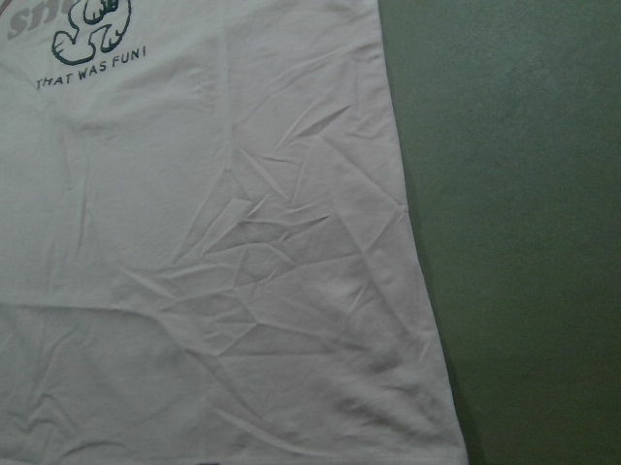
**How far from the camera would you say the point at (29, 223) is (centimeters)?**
35.1 cm.

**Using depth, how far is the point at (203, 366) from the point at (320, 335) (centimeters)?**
7.7 cm.

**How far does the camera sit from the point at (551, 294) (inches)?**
8.8 in.

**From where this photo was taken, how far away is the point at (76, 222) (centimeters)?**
33.6 cm.

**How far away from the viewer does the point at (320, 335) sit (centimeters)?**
25.5 cm.

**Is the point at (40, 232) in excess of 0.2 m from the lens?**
Yes.

